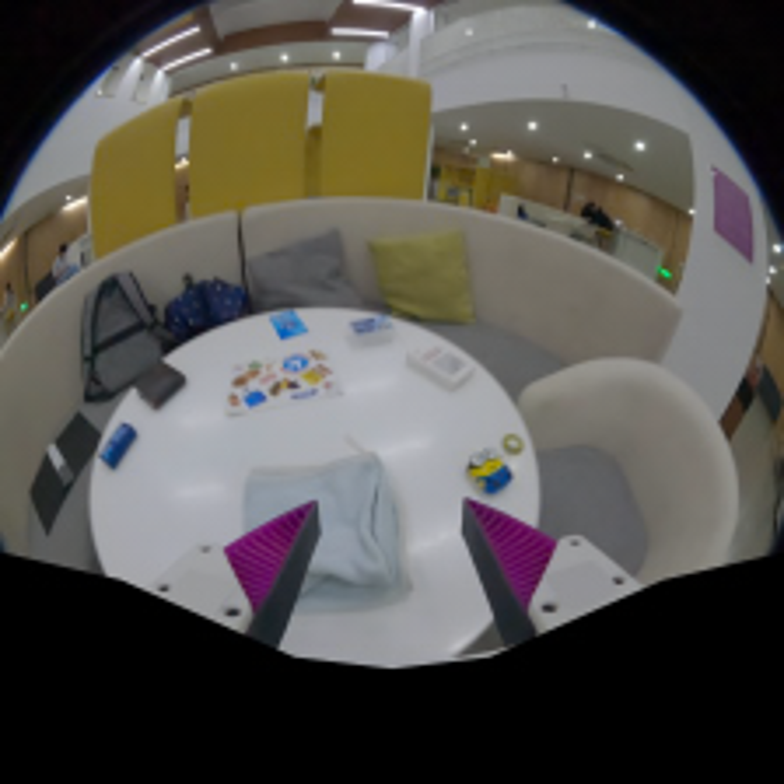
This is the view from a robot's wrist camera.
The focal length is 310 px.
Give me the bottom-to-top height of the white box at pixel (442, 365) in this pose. 2.2 centimetres
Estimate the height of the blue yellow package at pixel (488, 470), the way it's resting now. 2.8 centimetres
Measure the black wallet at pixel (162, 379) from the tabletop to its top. 2.4 centimetres
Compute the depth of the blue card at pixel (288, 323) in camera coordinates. 70.7 centimetres
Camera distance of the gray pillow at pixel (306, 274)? 112.7 centimetres
